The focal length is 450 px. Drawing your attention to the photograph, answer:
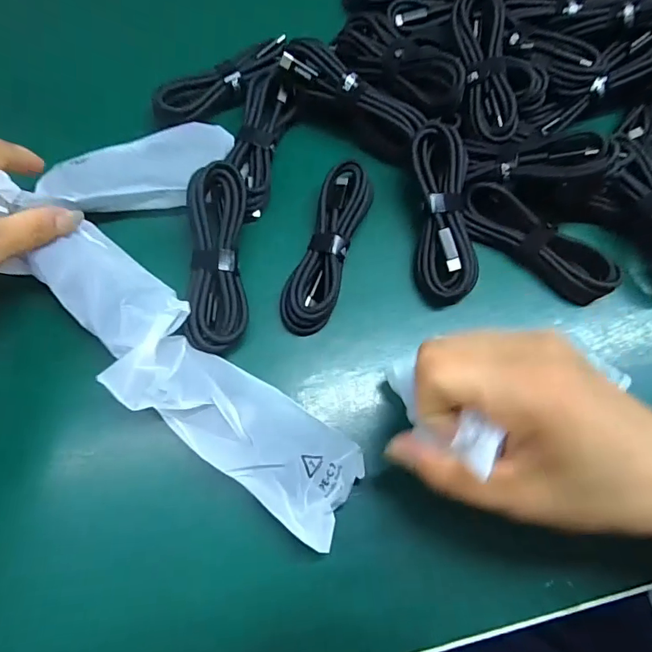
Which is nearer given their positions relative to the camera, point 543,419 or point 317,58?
point 543,419

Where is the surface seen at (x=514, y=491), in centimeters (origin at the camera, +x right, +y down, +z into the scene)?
(7.2, 6.3, 17.0)

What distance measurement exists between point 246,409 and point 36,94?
538 millimetres

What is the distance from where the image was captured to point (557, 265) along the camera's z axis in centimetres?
28.1

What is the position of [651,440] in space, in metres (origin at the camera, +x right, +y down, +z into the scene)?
(0.123, 0.043, 0.169)

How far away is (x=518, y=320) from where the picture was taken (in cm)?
28.4

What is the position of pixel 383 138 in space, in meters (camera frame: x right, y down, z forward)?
(0.039, -0.128, 0.306)

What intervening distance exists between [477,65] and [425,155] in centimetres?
7.4

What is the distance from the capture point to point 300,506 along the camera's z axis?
21.7 centimetres

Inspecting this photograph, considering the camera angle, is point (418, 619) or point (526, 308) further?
point (526, 308)

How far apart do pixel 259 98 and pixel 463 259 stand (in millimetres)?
175

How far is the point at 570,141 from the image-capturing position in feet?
0.87

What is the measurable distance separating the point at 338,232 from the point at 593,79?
205 mm

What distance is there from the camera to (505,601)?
0.744ft

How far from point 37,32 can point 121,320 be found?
0.51 metres

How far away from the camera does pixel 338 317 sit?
288mm

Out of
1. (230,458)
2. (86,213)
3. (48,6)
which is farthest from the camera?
(48,6)

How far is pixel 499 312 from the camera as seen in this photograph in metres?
0.29

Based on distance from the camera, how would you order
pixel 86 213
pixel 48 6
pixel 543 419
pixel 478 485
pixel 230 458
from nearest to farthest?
pixel 543 419 → pixel 478 485 → pixel 230 458 → pixel 86 213 → pixel 48 6

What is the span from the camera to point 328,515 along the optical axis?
21.7 centimetres

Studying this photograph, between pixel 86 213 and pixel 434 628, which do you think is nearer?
pixel 434 628

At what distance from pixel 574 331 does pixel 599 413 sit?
0.13m

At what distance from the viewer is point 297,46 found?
29.2 centimetres
